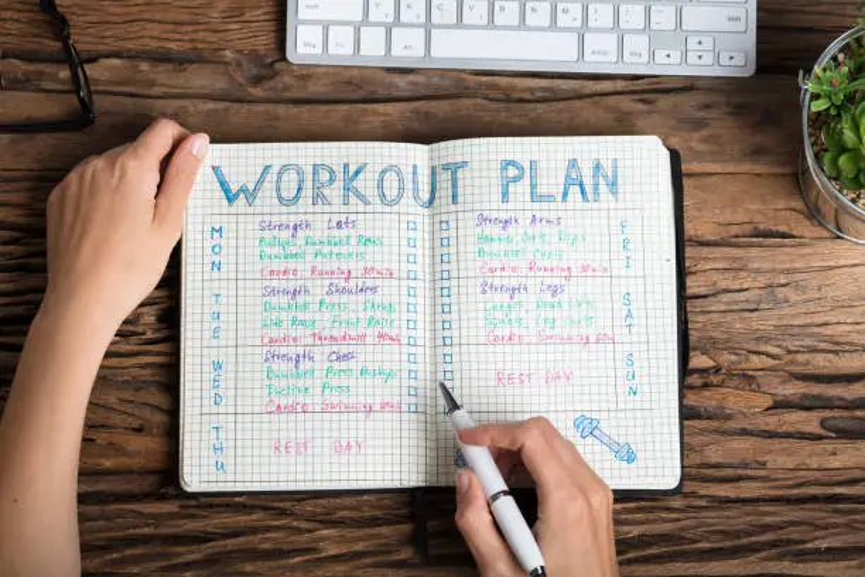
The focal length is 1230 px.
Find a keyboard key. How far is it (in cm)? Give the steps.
Pixel: (505, 44)
Edge pixels: (430, 43), (578, 47)
Size in pixels = sqrt((578 - 430)^2 + (47 - 43)^2) = 148 px
Real size: about 9.1 cm
Distance = focal length * real size / size in pixels = 1230 * 9.1 / 148 = 75.6 cm
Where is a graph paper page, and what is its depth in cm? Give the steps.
Pixel: (563, 299)
Edge pixels: (529, 140), (611, 485)
Size in pixels = sqrt((611 - 529)^2 + (485 - 140)^2) = 355 px
Real size: about 21.2 cm
Distance = focal length * real size / size in pixels = 1230 * 21.2 / 355 = 73.5 cm
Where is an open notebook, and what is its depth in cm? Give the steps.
Pixel: (427, 307)
Edge pixels: (181, 337), (677, 282)
Size in pixels = sqrt((677 - 181)^2 + (337 - 282)^2) = 499 px
Real size: about 29.8 cm
Distance = focal length * real size / size in pixels = 1230 * 29.8 / 499 = 73.5 cm
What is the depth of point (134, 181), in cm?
72.8
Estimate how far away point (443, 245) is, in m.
0.74
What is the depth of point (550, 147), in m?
0.74
